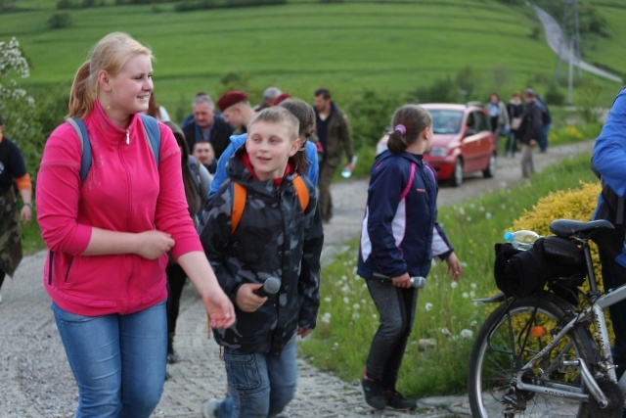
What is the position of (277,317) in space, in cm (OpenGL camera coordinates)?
(-16, -48, -442)

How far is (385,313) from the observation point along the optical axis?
6066 mm

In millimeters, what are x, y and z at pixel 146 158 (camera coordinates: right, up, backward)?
(-666, 203, -4004)

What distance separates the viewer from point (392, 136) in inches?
235

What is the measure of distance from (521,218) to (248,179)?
291 centimetres

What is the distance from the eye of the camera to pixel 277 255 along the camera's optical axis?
4.38 m

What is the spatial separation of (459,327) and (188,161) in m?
2.25

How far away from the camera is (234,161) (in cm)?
441

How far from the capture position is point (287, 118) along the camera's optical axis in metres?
4.43

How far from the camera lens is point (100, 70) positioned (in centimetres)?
394

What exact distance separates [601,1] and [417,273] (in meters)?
5.89

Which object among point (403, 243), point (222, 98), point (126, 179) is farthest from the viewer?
point (222, 98)

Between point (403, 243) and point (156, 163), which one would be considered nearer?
point (156, 163)

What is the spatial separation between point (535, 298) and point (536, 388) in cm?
44

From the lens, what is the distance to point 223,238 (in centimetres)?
433

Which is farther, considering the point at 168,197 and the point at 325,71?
the point at 325,71

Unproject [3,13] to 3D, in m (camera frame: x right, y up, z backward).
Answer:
(-6.77, 4.28, -21.94)

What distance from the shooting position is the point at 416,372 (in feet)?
22.0

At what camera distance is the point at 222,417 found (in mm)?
4742

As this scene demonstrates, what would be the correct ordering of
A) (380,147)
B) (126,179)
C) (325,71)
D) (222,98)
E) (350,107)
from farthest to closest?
1. (325,71)
2. (350,107)
3. (380,147)
4. (222,98)
5. (126,179)

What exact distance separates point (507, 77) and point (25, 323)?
4165 centimetres

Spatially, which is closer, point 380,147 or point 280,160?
point 280,160

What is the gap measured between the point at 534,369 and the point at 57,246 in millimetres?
2478
